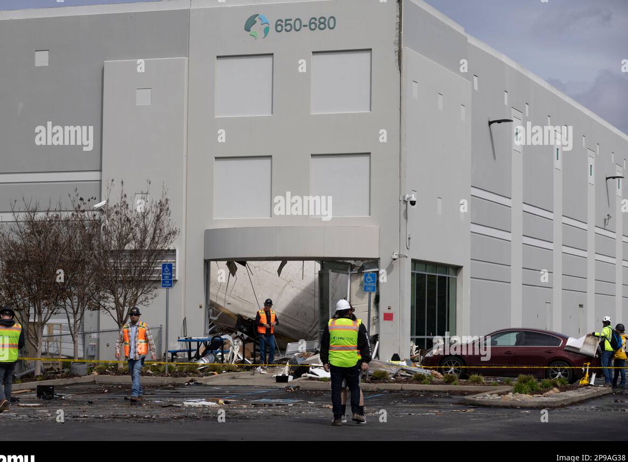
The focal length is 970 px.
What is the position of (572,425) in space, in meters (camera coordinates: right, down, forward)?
(3.95, 2.97, 14.82)

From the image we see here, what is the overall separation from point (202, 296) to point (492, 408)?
19.3 metres

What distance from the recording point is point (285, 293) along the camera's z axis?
36.1 m

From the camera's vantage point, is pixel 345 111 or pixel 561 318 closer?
pixel 345 111

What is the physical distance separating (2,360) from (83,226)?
44.4ft

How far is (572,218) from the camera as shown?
52.7 meters

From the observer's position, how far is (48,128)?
38.4 metres

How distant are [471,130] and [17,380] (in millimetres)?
22243

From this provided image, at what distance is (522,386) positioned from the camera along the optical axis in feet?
65.1

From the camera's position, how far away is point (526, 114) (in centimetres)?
4672

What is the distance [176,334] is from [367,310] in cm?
730

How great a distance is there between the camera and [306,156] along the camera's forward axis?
35.4m

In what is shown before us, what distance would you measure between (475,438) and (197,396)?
384 inches

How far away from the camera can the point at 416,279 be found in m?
36.1

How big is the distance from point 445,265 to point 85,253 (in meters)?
15.5

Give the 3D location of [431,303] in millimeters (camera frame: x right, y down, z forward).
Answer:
(4561, 2823, 37459)

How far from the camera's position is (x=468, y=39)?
40.7 m

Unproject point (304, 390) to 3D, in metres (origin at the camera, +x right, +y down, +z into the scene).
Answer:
(-0.22, 3.84, 23.28)

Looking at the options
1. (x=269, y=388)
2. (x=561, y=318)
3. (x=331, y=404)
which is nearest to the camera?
(x=331, y=404)

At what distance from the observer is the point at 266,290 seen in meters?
36.2
